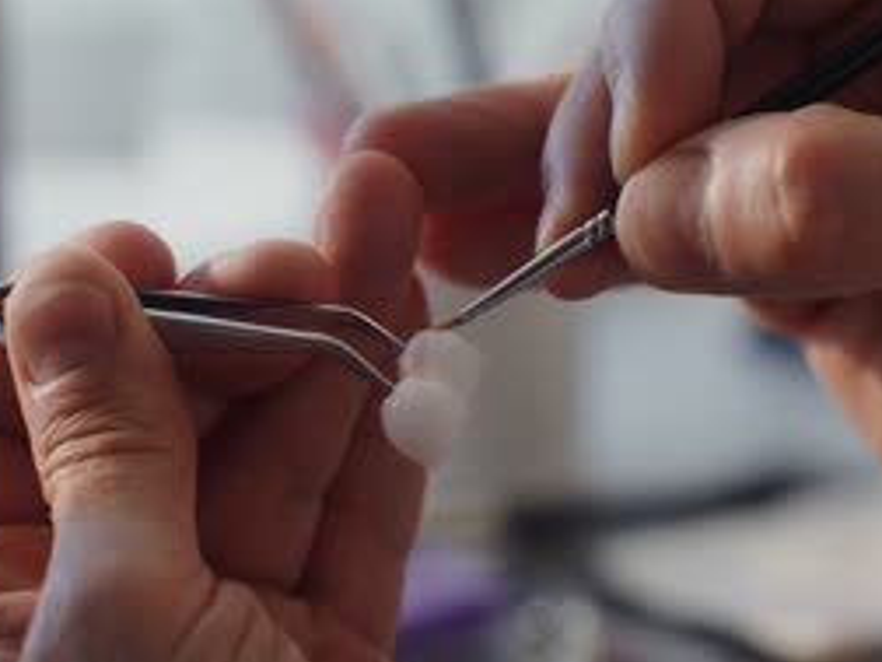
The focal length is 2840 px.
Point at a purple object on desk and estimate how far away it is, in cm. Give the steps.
Pixel: (449, 600)
Opposite edges: (397, 639), (495, 565)
Span in pixels = √((495 - 397)² + (639 - 565)²) = 123 px
True span ≈ 3.0 cm
Distance from the camera = focal length · true span / span in pixels = 2840 · 3.0 / 123 = 69.3 cm
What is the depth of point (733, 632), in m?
0.722
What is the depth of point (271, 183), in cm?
76.4
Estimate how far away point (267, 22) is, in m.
0.746
